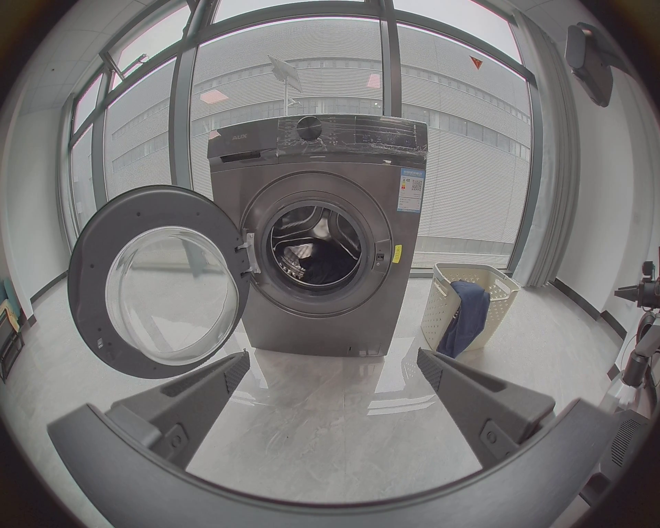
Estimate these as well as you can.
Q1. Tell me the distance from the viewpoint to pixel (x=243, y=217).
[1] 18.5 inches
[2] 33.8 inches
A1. [1]

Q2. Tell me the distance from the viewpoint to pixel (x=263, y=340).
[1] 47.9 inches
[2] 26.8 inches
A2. [2]

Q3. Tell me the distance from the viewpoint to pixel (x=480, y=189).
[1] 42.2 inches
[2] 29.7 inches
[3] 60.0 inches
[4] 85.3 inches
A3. [1]

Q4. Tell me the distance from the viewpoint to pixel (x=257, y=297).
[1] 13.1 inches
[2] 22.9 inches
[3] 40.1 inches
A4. [2]

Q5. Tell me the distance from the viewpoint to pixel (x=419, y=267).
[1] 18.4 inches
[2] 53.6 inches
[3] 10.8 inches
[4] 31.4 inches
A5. [2]

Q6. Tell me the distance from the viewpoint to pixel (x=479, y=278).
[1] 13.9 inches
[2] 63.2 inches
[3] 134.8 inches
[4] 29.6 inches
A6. [4]

